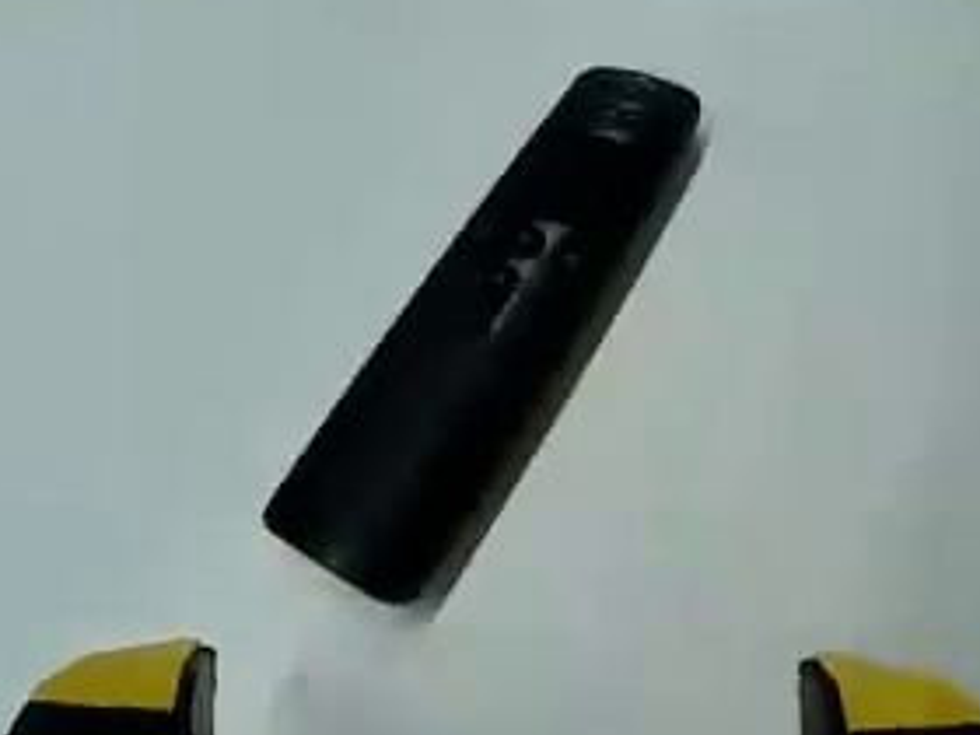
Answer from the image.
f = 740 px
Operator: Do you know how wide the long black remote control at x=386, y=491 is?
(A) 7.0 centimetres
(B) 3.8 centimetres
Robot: B
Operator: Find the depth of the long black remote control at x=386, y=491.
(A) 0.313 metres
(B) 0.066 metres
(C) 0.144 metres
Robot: C
